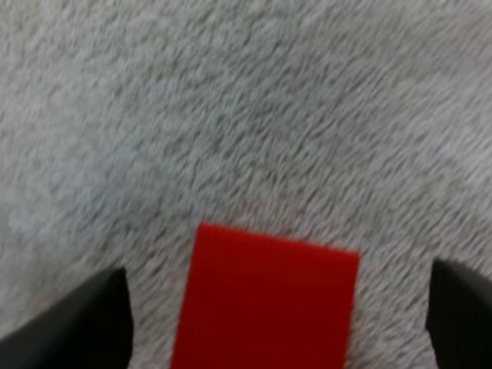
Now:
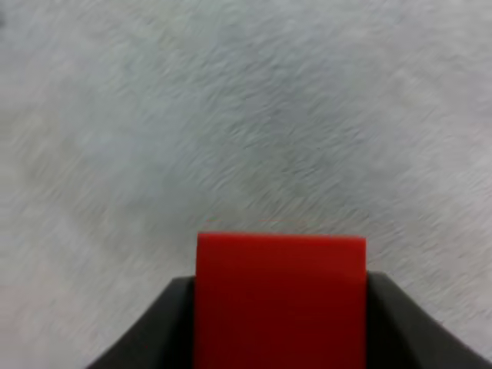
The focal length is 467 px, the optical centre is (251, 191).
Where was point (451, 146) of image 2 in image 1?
out of view
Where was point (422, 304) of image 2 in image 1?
out of view
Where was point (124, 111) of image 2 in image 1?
out of view
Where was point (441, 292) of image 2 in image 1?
out of view
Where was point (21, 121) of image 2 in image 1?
out of view
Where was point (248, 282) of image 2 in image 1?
moved
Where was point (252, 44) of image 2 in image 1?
out of view
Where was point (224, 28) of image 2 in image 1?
out of view
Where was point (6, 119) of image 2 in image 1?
out of view
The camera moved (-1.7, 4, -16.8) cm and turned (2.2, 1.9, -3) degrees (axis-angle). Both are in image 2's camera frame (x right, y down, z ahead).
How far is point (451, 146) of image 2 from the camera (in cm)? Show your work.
In image 1: out of view, so can't triangulate
Estimated depth: about 30.4 cm
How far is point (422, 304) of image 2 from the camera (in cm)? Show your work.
In image 1: out of view, so can't triangulate
Estimated depth: about 28.9 cm
